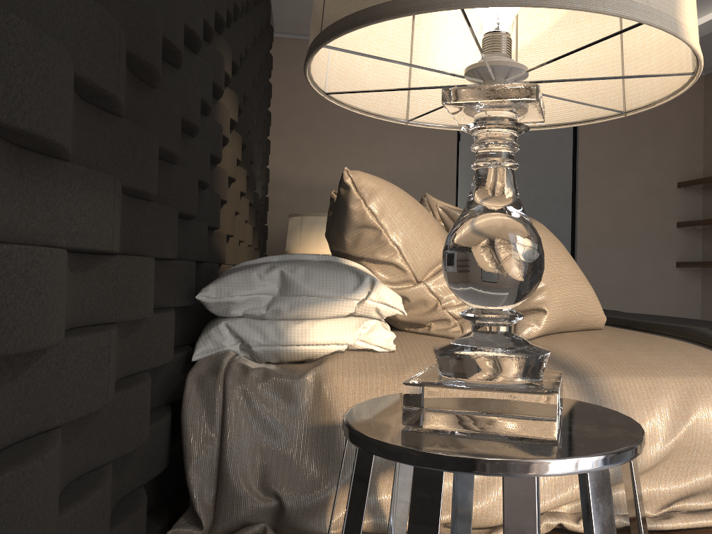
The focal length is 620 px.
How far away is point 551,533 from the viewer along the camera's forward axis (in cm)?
121

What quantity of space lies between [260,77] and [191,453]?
2766mm

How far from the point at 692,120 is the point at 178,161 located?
15.8 ft

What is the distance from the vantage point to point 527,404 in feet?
2.11

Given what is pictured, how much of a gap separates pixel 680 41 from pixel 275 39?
13.9 ft

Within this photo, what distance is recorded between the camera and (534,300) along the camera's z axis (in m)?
1.61

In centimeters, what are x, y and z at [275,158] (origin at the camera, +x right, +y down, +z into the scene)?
(-58, -80, 459)

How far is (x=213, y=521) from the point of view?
1152mm

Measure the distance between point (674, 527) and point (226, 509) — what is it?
88cm

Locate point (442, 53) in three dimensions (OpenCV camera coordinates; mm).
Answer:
(136, -336, 958)

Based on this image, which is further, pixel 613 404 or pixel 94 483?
pixel 613 404

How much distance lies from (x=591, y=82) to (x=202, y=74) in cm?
101

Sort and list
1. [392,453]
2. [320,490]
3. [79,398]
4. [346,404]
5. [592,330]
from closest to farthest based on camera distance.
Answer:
[392,453], [79,398], [320,490], [346,404], [592,330]

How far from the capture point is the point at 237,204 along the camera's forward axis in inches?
94.3

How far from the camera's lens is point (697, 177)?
4817mm

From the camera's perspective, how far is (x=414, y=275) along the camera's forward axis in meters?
1.62

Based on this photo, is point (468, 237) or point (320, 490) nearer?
point (468, 237)

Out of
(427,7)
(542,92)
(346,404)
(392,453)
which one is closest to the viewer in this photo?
(427,7)

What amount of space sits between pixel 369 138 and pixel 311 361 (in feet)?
11.2

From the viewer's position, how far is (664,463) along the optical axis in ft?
4.22

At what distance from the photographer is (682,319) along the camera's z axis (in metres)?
2.22

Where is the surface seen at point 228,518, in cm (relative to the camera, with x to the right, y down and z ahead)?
(-23, 45, 113)

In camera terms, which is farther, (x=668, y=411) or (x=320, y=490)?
(x=668, y=411)
